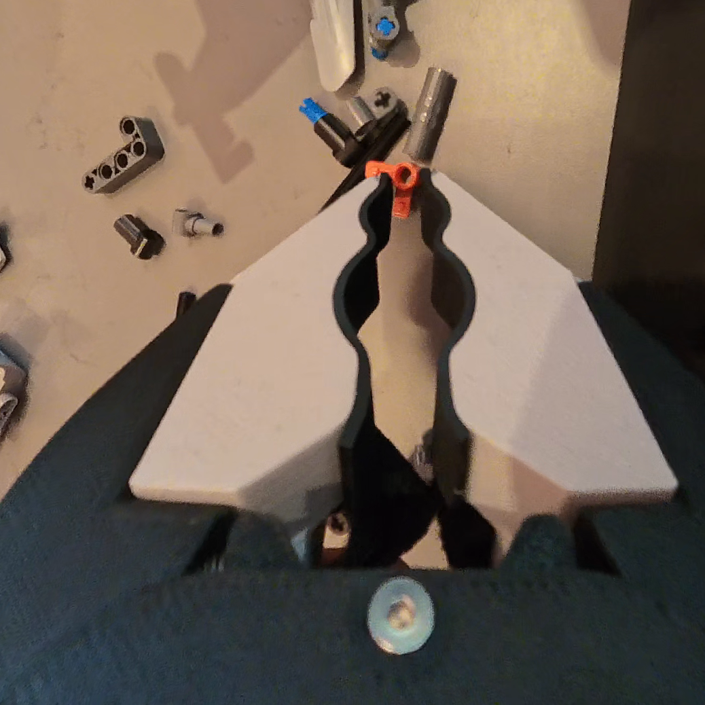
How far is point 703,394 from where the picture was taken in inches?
2.88

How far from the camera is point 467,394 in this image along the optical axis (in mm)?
76

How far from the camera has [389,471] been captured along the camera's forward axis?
177 millimetres

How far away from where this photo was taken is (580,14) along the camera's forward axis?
0.379 ft

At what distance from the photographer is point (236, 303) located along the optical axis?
9.3 centimetres

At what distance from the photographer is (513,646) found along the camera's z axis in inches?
2.08

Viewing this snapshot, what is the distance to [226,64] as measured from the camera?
16.1cm

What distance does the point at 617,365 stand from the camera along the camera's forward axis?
0.256 ft

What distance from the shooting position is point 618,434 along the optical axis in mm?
70
